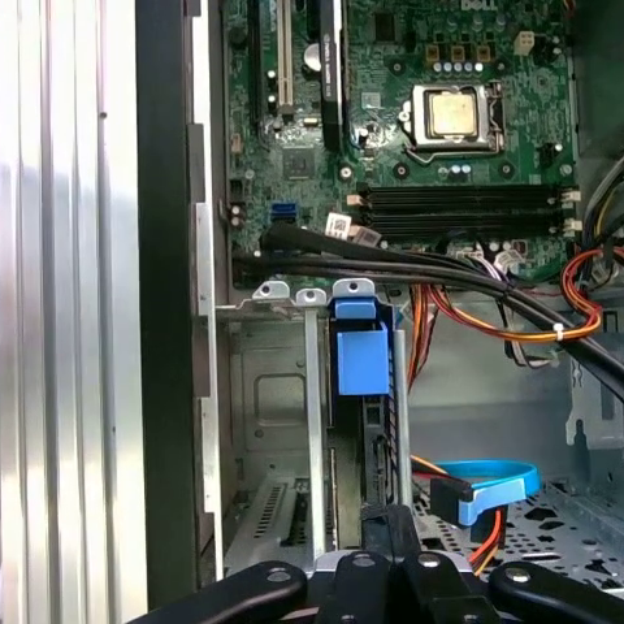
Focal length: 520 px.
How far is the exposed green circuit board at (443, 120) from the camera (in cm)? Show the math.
Real size: about 24.2 cm
Endpoints: (230, 126), (569, 117)
Size in the image = sqrt((569 - 230)^2 + (126 - 117)^2) = 339 px
Distance = focal length * real size / size in the image = 520 * 24.2 / 339 = 37.1 cm
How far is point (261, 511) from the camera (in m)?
0.291
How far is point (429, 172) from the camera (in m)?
0.361
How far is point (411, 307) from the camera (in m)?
0.306
